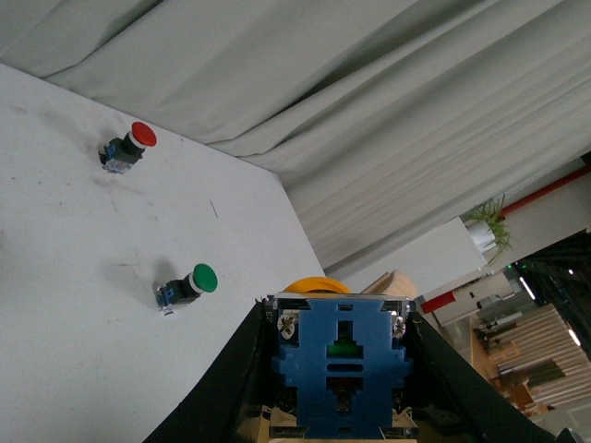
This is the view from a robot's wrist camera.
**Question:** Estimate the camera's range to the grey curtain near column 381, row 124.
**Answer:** The grey curtain near column 381, row 124 sits about 38.2 inches away.

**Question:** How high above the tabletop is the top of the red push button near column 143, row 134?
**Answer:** It reaches 2.9 inches.

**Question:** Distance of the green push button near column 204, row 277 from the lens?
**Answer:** Estimated at 17.5 inches.

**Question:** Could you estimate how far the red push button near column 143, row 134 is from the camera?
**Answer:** Roughly 18.9 inches from the viewpoint.

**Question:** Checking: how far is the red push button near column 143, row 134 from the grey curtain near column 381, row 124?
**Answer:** My estimate is 26.2 inches.

